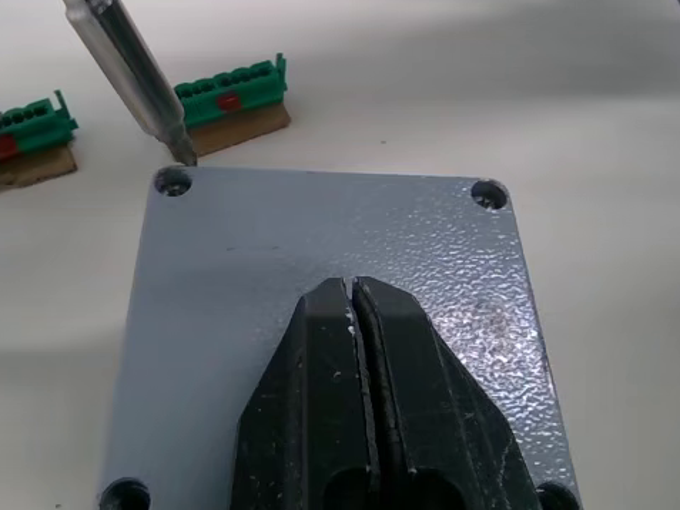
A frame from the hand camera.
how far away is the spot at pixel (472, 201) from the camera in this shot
11.6 cm
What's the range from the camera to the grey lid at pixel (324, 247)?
10.5 cm
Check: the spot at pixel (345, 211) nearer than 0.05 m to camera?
no
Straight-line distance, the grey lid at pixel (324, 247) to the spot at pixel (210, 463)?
4.3 cm
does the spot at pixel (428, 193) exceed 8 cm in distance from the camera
yes
